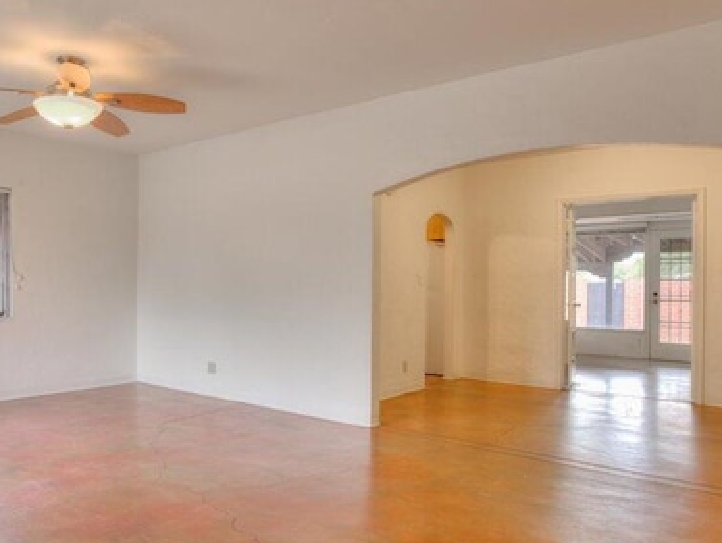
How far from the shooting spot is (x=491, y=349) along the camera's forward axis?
809cm

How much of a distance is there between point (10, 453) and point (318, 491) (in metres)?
2.36

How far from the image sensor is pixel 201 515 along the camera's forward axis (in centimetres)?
301

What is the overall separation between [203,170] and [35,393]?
3.18m

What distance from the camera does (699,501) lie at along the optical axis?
3784 millimetres

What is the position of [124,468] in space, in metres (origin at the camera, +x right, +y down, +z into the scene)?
(-1.63, 1.36, 3.68)

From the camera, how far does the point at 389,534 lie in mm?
2964

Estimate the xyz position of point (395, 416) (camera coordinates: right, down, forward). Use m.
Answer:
(0.30, 1.42, 5.68)

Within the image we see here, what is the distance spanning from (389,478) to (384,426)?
1417 millimetres

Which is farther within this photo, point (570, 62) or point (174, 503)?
point (570, 62)

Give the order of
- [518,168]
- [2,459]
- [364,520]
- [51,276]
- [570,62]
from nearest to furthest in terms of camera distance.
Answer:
[364,520], [2,459], [570,62], [51,276], [518,168]

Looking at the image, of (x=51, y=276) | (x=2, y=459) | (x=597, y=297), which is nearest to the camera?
(x=2, y=459)

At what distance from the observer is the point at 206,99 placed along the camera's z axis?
491 cm

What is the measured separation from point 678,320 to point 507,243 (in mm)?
4588

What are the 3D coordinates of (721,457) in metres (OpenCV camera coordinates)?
(2.60, 1.39, 4.75)

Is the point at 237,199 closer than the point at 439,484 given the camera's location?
No

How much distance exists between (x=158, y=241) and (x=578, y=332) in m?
8.41

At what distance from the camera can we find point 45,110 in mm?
3414

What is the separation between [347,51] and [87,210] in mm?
4035

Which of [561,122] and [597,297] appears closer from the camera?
[561,122]

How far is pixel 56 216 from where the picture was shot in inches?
241

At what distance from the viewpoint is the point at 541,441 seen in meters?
4.95

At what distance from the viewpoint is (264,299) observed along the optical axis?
5847 mm
